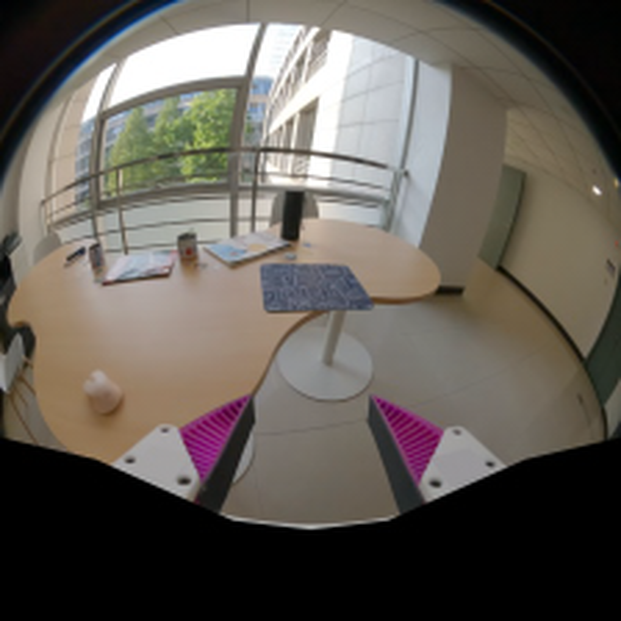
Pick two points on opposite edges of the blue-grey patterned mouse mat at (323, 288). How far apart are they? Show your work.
True size ≈ 30.9 cm
Endpoints: (261, 288), (364, 288)
Apparent size = 364 − 261 = 103 px
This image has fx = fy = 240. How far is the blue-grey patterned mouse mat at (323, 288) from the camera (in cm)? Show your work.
Distance = focal length × true size / apparent size = 240 × 30.9 / 103 = 72.0 cm
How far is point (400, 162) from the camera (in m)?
1.94
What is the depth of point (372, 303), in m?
0.71
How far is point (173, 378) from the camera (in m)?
0.39
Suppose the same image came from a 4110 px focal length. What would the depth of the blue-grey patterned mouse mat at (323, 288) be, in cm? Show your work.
Distance = focal length × true size / apparent size = 4110 × 30.9 / 103 = 1233.0 cm
